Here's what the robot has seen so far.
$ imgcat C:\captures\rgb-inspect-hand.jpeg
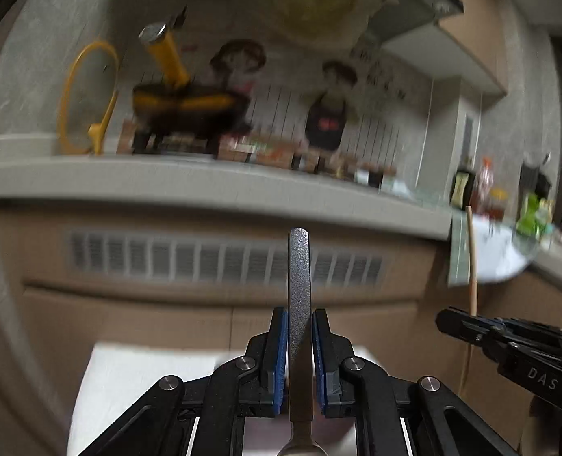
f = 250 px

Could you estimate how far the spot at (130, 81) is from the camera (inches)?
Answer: 26.4 in
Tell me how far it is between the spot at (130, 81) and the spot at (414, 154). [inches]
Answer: 49.7 in
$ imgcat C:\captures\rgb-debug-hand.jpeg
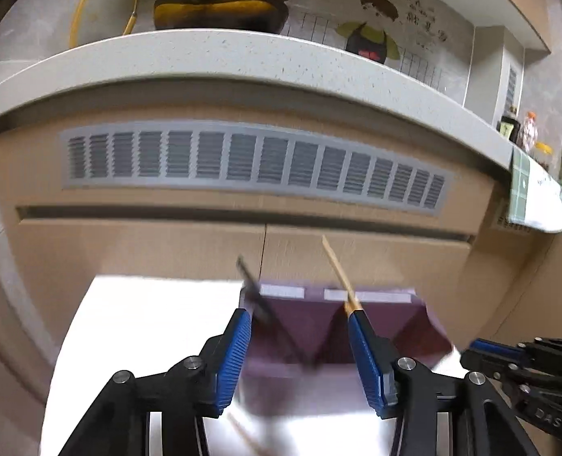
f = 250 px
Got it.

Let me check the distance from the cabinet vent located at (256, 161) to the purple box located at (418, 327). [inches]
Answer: 10.3 in
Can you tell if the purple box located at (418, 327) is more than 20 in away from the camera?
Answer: no
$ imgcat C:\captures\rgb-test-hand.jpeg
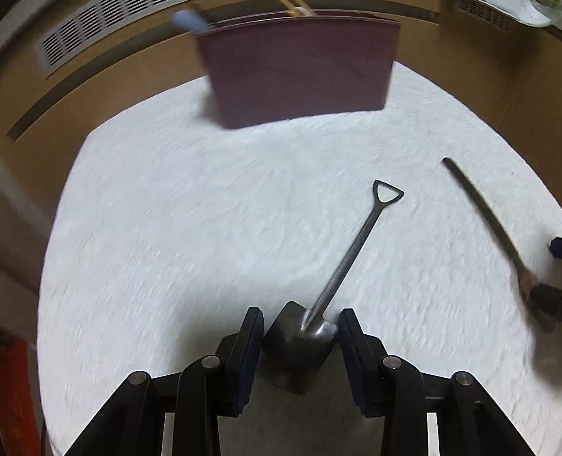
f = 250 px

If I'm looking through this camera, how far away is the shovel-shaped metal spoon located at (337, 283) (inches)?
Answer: 5.3 in
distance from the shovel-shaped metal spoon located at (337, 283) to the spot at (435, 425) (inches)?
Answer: 4.0 in
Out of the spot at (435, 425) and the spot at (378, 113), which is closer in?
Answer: the spot at (435, 425)
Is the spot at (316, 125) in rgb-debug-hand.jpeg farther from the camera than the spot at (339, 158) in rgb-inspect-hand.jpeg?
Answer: no
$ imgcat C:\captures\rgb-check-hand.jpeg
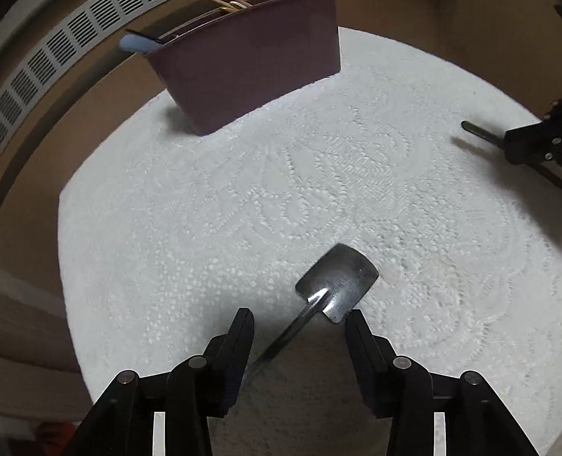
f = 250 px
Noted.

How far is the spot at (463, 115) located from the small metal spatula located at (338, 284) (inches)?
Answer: 8.3 in
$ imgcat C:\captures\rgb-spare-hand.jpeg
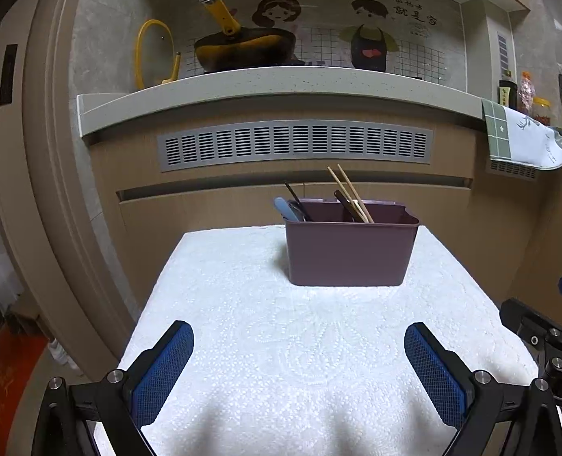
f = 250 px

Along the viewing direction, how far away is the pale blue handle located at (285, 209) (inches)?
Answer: 12.8 in
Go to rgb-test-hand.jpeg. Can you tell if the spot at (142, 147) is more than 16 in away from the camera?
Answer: no
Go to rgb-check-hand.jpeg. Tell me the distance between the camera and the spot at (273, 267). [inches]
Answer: 5.9 in
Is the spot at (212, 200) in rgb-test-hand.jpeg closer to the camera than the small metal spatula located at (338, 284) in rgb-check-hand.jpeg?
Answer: no
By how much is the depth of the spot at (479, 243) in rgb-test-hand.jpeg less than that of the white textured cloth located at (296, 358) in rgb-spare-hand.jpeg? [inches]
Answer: 4.4 in
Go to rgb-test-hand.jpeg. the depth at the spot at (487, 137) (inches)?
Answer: 8.3 in
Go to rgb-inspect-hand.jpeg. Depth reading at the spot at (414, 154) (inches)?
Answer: 41.6 in
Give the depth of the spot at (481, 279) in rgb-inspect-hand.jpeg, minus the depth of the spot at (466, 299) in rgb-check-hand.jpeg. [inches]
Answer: 14.3 in
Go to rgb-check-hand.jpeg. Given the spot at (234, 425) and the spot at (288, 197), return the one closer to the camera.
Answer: the spot at (234, 425)
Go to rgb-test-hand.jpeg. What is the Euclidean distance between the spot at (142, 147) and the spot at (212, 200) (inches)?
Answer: 5.7 in
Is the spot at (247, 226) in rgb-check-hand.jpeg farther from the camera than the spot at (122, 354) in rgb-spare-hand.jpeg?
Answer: no
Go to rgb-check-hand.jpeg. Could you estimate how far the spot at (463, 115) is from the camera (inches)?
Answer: 7.0 in
